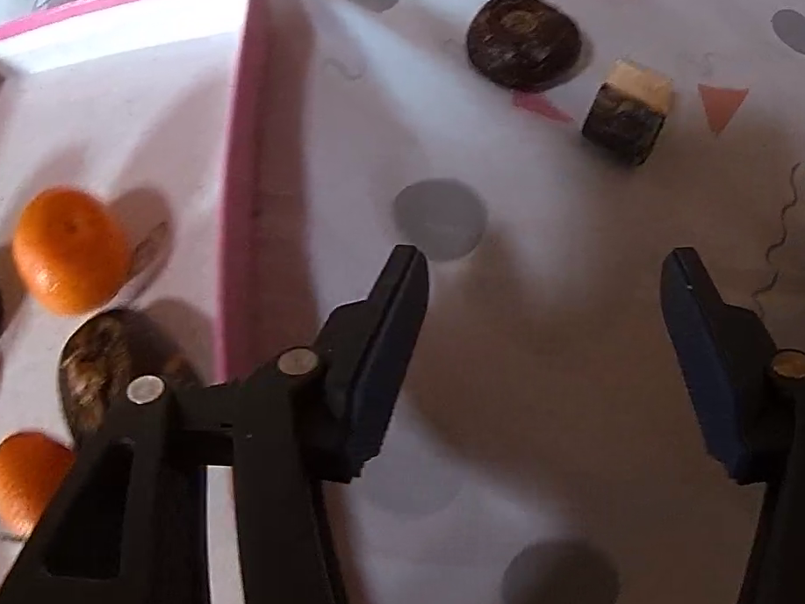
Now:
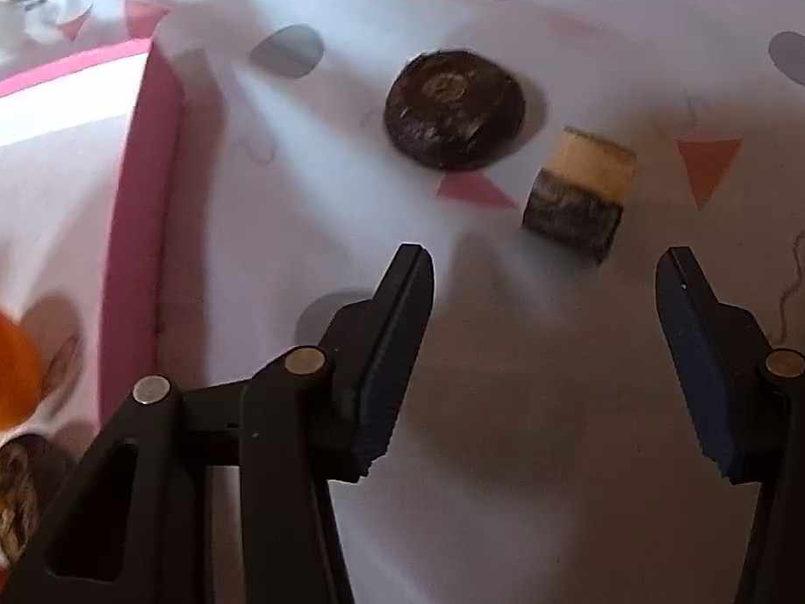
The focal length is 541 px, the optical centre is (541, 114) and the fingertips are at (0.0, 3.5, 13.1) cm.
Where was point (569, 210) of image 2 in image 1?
[624, 115]
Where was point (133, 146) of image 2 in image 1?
[244, 54]
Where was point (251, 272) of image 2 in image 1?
[346, 164]
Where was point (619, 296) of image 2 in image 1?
[652, 198]
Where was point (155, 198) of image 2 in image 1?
[254, 104]
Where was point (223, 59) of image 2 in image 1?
out of view
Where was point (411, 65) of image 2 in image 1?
[490, 3]
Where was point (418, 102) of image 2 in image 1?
[499, 30]
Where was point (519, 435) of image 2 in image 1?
[569, 309]
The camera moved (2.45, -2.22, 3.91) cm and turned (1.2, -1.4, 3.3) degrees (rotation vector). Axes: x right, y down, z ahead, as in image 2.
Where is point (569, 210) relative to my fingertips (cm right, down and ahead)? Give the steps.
Same point in image 1: (624, 115)
Lens distortion: small
Corrected for the turn = (624, 115) rotated by (-1.2, 1.4, -3.3) degrees = (638, 121)
Disparity in y = 121 − 210 = -89 px
Pixels from centre = 121 − 114 = 7 px
Depth = (focal length × move down − pixels from centre × move ahead) / disparity = (541 × (-2.22) − 7 × 3.91) / (-89) = (-1201.02 − 27.37) / (-89) = -1228.39 / (-89) = 13.8 cm
Right of the camera = (x − centre x) × depth / focal length = (569 − 541) × 13.8 / 541 = 0.7 cm
Down from the camera = (y − centre y) × depth / focal length = (210 − 114) × 13.8 / 541 = 2.4 cm
Offset = (right, down, depth) − fingertips = (0.7, 2.4, 13.8) − (0.0, 3.5, 13.1) = (0.7, -1.1, 0.7) cm
Between the fingers? maybe
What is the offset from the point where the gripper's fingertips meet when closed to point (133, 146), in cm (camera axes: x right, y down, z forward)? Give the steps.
Same point in image 1: (244, 54)
Lens distortion: too large to triangulate
Depth by eye ≈ 12.9 cm
Right of the camera ≈ -12.4 cm
Down from the camera ≈ 0.9 cm
Offset = (right, down, depth) − fingertips = (-12.4, 0.9, 12.9) − (0.0, 3.5, 13.1) = (-12.4, -2.6, -0.2) cm
Between the fingers? no
